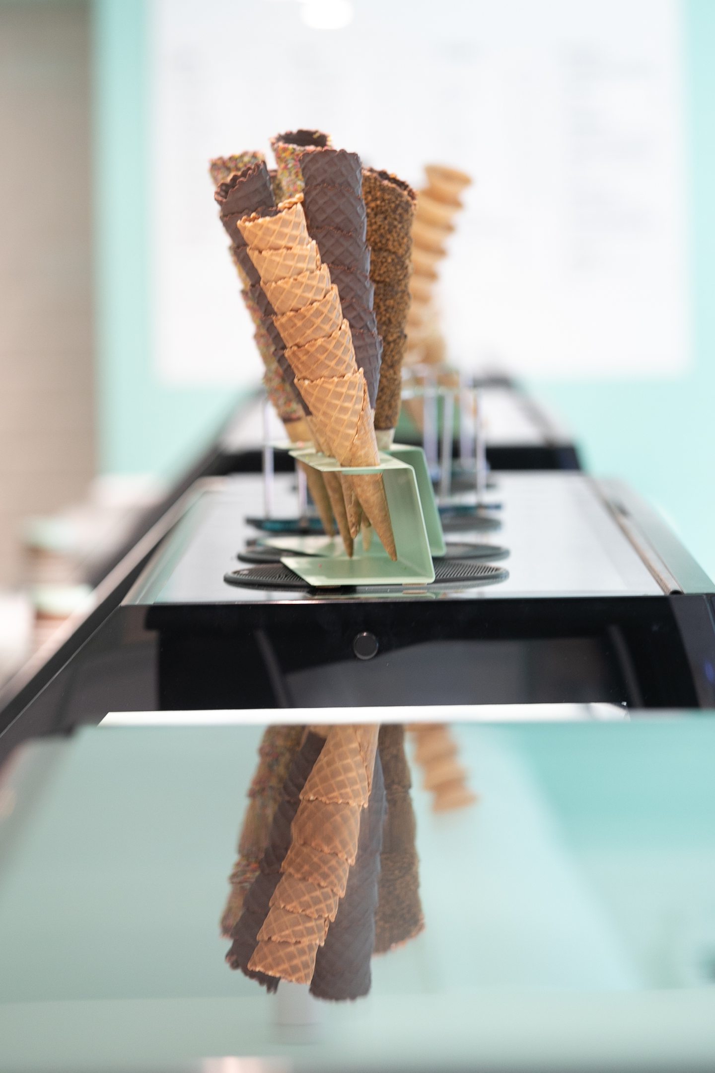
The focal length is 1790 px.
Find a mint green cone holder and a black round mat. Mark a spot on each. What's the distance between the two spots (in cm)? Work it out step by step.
Mint green cone holder: at (402, 517), depth ≈ 156.5 cm
Black round mat: at (441, 574), depth ≈ 159.1 cm
Difference across the image ≈ 6.1 cm
Depth difference = 159.1 − 156.5 = 2.6 cm
Total distance = √(difference across the image² + depth difference²) = √(6.1² + 2.6²) = 6.6 cm
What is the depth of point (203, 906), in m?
1.20
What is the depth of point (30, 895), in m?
1.24
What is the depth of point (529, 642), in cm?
149.4
